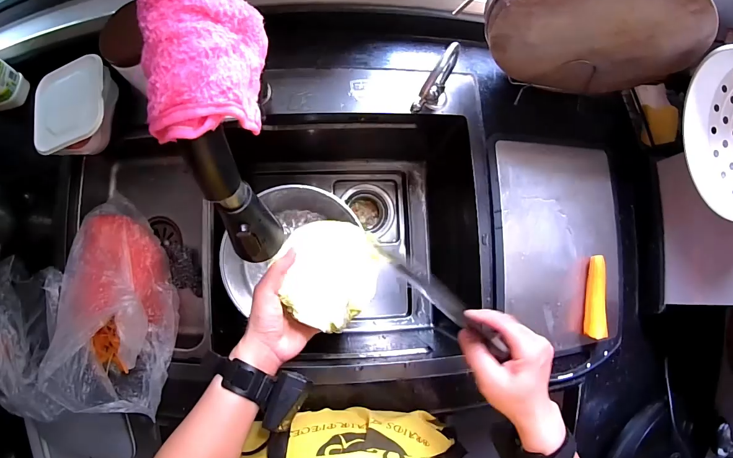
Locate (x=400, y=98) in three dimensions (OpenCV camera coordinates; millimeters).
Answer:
(51, -190, 533)

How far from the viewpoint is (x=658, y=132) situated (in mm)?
515

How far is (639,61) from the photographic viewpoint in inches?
16.56

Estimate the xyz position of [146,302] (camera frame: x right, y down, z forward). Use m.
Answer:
(-0.294, 0.102, 0.446)

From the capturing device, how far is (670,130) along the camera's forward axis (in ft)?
1.697

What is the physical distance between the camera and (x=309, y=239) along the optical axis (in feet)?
1.459

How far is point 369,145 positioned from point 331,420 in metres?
0.582

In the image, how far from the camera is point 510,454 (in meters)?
0.342

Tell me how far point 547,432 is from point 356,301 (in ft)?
0.852

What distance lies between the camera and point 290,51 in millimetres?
522

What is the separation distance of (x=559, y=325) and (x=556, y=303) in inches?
1.43

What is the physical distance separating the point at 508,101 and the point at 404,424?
1.616 feet

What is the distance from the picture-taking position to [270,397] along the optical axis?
365 millimetres

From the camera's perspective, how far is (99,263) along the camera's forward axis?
1.331ft

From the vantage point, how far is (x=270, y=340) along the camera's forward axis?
0.389 meters

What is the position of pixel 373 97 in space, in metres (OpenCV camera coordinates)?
(0.012, -0.192, 0.535)
